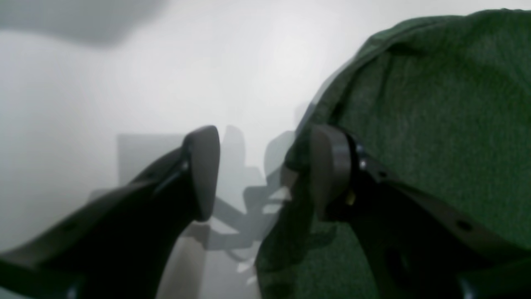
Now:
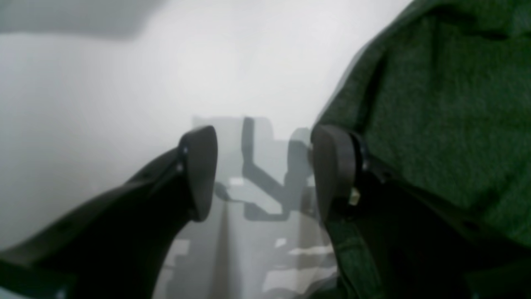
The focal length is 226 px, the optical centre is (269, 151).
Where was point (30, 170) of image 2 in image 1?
out of view
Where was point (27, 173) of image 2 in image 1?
out of view
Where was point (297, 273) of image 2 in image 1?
out of view
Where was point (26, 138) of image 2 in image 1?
out of view
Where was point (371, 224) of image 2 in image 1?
on the gripper
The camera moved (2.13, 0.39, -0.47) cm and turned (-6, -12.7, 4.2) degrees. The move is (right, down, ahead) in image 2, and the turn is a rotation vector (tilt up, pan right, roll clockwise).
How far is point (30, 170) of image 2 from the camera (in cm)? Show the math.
Same point in image 1: out of view, so can't triangulate
Depth by eye ≈ 17.0 cm
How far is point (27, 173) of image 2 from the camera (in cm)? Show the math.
Same point in image 1: out of view, so can't triangulate
Depth by eye ≈ 17.1 cm
